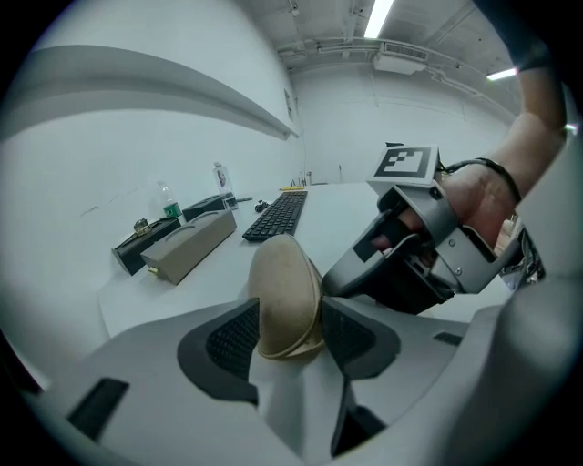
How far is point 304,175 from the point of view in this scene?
2762 mm

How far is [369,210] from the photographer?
0.41 metres

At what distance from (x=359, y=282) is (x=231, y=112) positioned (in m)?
1.31

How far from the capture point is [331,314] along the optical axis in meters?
0.08

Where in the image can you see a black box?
(138,241)

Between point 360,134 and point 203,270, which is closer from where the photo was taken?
point 203,270

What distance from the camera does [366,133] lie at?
227.3 cm

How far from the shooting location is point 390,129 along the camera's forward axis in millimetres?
2087

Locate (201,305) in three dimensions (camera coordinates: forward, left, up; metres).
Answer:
(0.180, 0.140, -0.115)

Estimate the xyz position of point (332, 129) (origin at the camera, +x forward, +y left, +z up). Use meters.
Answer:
(2.410, -0.854, 2.136)

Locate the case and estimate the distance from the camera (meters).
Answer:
(284, 296), 0.110 meters

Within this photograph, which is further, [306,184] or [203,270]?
[306,184]

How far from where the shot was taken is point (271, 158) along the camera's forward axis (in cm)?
159.7

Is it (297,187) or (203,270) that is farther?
(297,187)

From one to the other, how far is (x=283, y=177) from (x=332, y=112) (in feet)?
6.17

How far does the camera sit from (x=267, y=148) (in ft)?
4.78

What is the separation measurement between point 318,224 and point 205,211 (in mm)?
472

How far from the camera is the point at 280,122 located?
4.904 feet

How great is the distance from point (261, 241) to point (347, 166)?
3.10 metres

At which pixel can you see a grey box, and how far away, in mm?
[188,246], 250 mm
